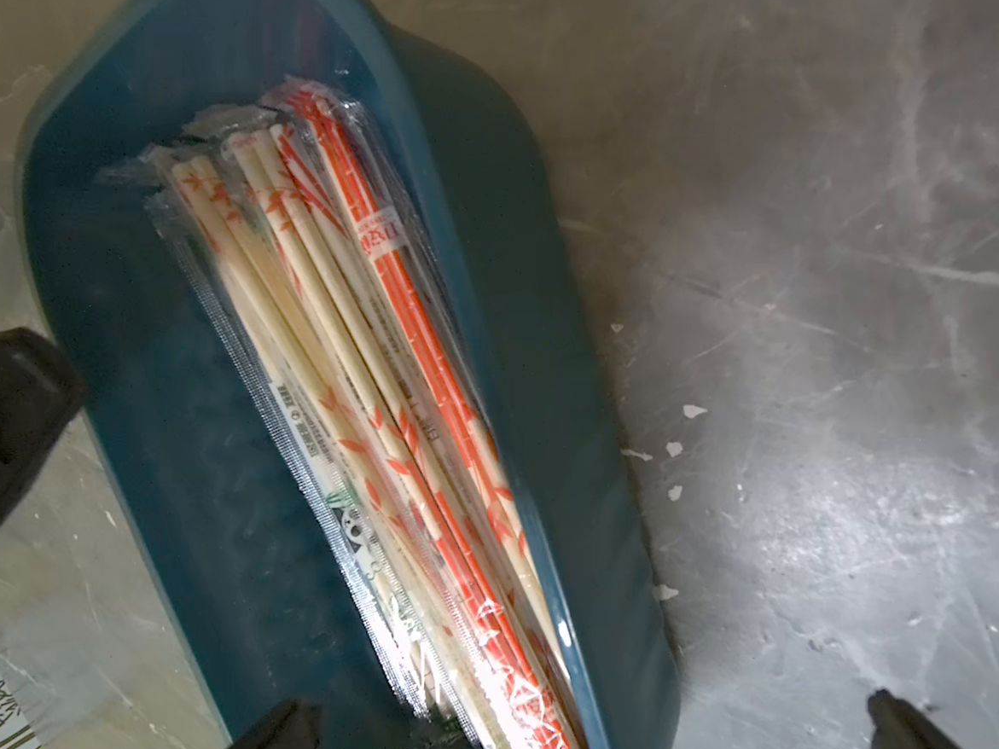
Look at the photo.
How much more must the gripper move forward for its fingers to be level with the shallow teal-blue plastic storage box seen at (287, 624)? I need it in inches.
4.2 inches

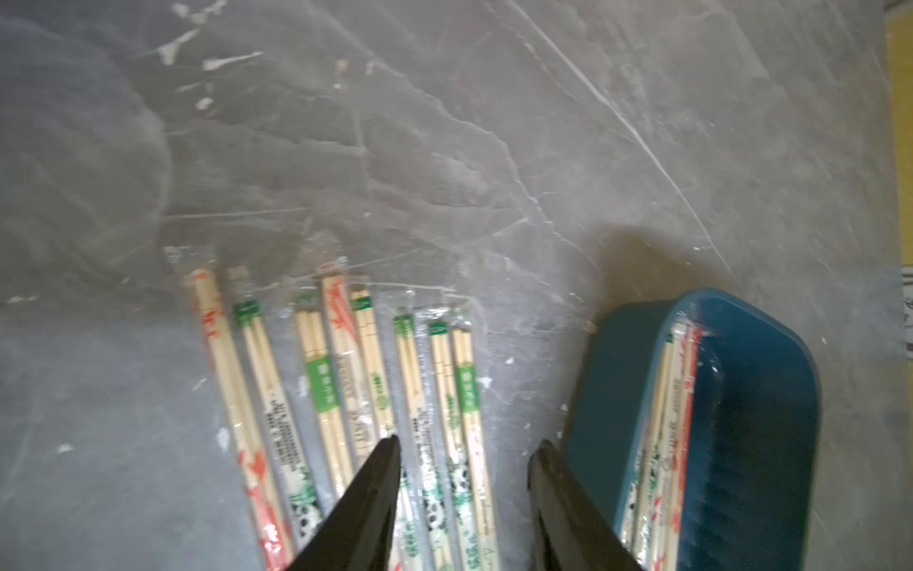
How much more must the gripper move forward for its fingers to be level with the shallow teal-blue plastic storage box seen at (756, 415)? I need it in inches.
4.4 inches

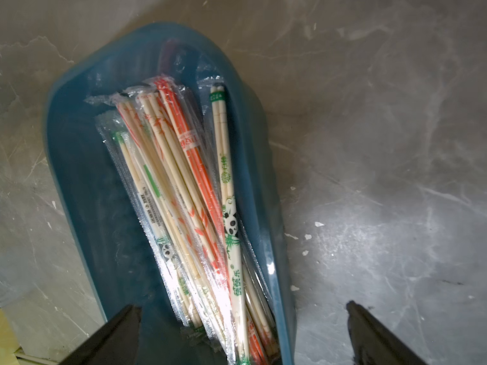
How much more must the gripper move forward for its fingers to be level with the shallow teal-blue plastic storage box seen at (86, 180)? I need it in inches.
3.8 inches

